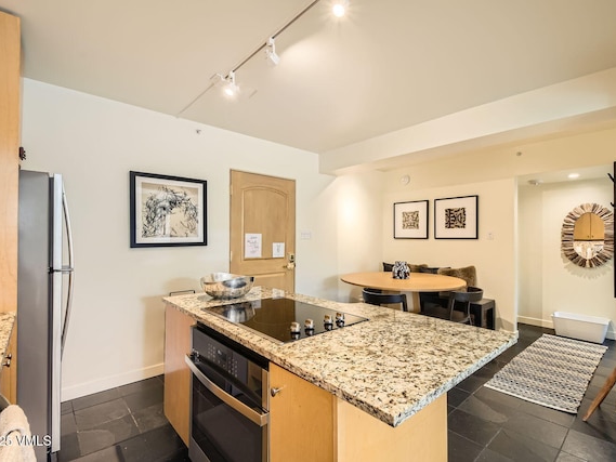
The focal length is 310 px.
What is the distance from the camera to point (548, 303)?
423 centimetres

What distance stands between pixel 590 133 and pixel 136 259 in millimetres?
4812

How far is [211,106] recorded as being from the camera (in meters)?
2.78

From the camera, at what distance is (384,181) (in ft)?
17.6

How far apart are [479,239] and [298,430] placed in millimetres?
4006

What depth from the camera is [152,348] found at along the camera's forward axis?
9.46ft

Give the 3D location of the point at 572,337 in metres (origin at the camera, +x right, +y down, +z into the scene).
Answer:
(3.31, 1.33, 3.78)

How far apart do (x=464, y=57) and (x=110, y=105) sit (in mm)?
2766

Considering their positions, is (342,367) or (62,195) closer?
(342,367)

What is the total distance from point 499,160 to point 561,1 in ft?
9.19

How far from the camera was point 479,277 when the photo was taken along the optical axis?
4.15 metres

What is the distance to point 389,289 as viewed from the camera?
302 centimetres

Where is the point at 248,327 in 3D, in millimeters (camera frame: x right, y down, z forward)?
(-263, 427, 1390)

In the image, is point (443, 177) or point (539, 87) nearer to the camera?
point (539, 87)

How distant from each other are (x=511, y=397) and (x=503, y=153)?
292 cm

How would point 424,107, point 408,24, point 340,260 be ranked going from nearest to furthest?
point 408,24 < point 424,107 < point 340,260

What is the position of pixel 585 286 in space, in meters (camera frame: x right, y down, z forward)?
(3.60, 0.71, 3.91)

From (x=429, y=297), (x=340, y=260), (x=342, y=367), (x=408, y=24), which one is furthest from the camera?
(x=340, y=260)

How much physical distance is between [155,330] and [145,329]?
0.08 m

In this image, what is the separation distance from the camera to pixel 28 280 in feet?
5.62

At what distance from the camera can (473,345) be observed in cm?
117

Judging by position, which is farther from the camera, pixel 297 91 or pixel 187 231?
pixel 187 231

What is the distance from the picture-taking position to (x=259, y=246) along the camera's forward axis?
365cm
